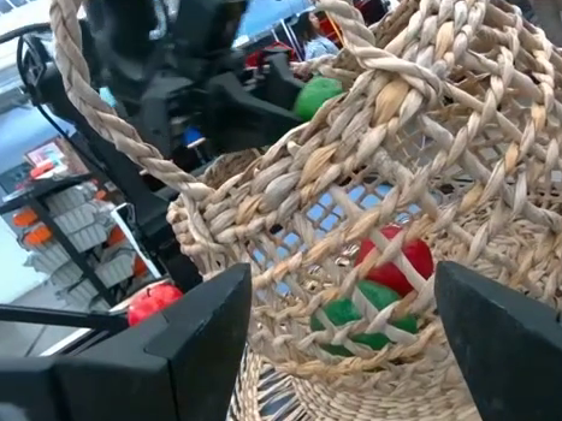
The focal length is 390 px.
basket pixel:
(436, 220)
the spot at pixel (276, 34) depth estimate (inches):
161
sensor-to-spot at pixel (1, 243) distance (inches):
179
